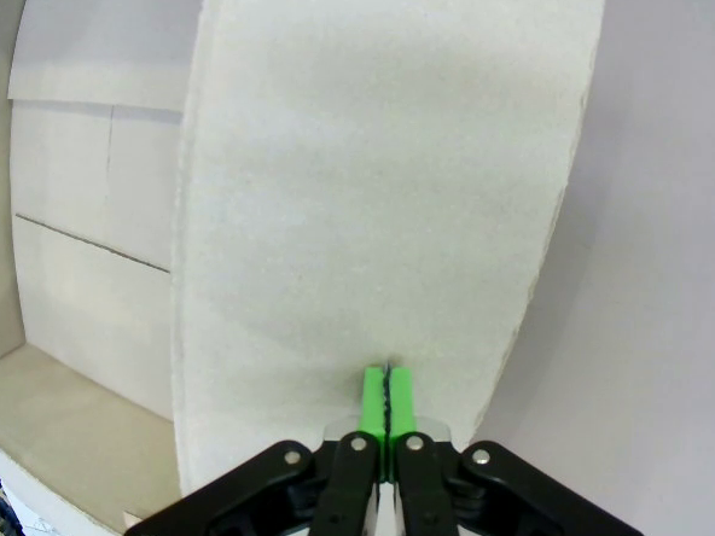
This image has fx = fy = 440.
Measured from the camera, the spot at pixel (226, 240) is 4.7 in away.
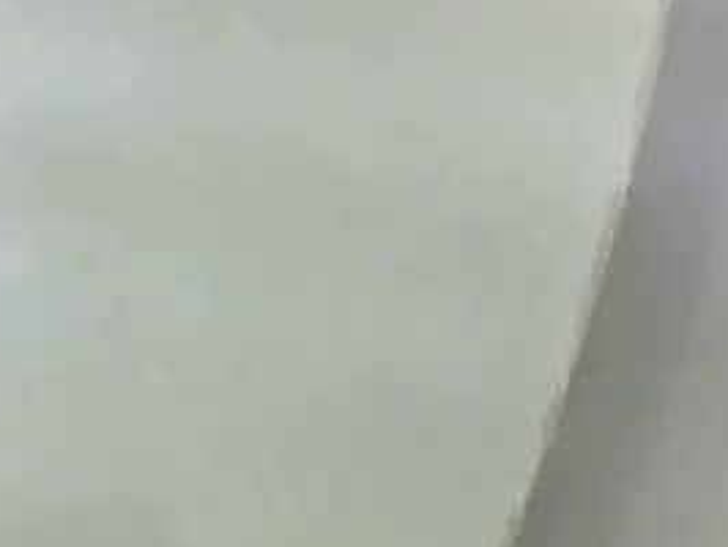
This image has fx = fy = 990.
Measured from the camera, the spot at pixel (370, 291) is 4.6 in away.
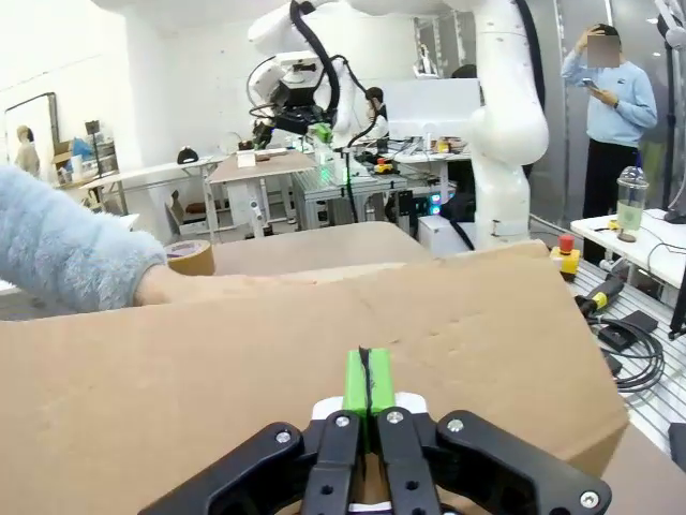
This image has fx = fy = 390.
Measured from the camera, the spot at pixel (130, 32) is 107.1 in away.
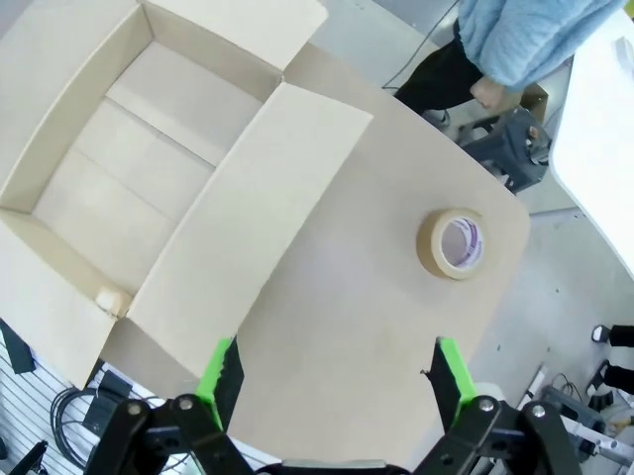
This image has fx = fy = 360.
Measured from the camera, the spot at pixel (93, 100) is 16.9 in away.
